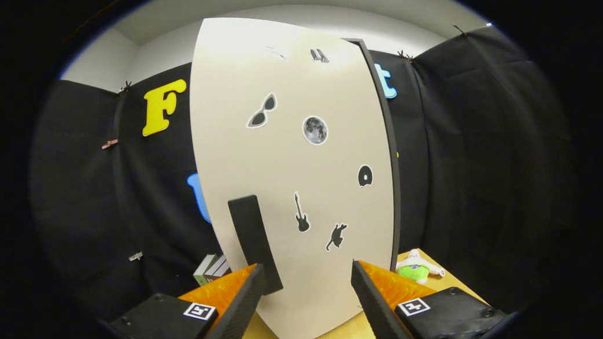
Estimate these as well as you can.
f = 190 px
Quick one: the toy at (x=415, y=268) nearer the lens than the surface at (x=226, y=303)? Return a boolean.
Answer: false
